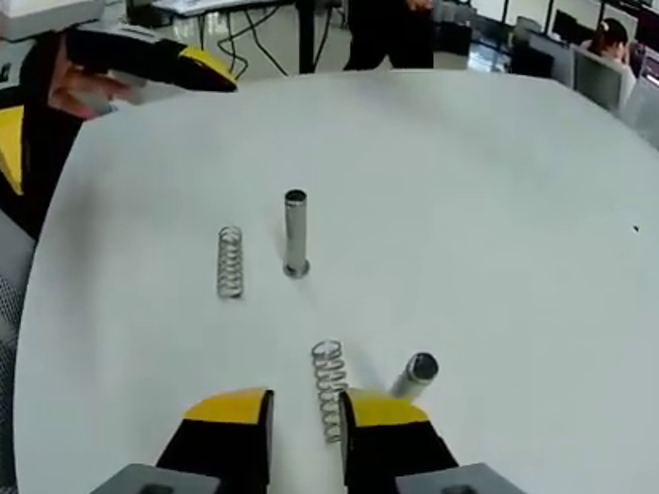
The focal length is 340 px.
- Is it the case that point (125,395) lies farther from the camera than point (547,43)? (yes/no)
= No.
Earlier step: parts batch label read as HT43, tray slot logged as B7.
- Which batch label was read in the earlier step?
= The batch label was read as HT43.
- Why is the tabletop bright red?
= It isn't red; it's white.
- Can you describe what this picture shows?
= A gripper with yellow and black fingers is over a white table holding metal coils and small metal cylinders, with a second black and yellow device at the left and people in an office-like room behind.
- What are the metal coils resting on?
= The white table.
